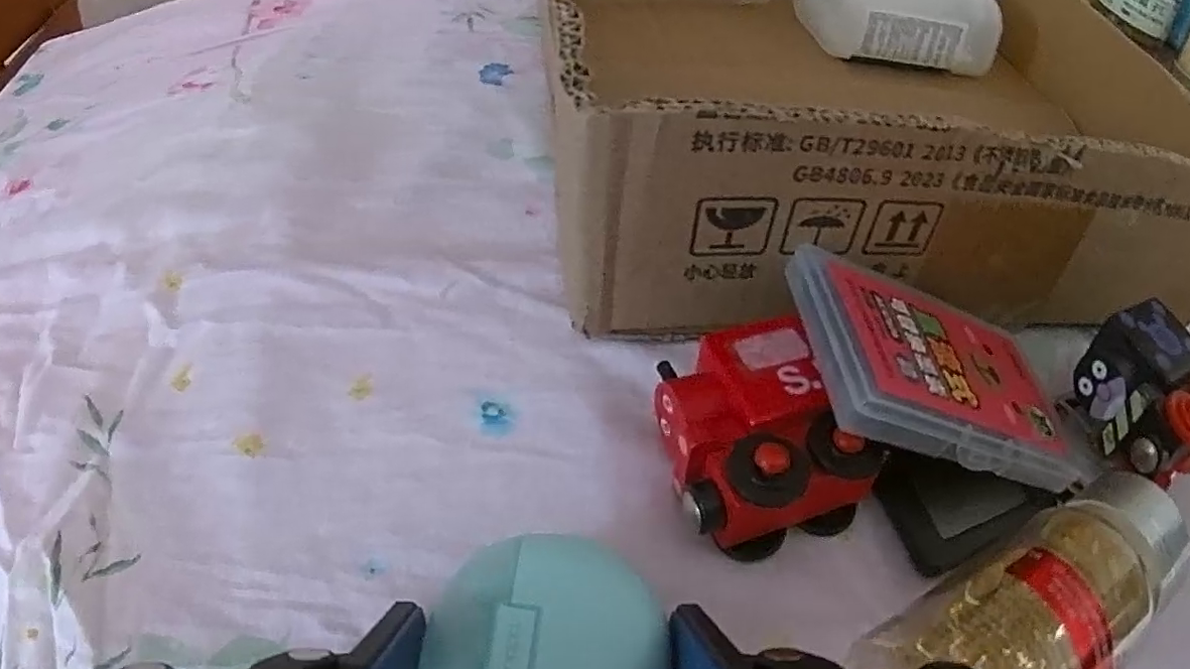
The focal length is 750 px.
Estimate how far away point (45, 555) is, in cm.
16.8
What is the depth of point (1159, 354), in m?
0.161
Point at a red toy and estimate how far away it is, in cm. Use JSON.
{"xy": [756, 444], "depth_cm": 16.1}
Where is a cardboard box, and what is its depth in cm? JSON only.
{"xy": [1063, 185], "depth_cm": 16.0}
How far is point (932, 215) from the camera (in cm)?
17.1
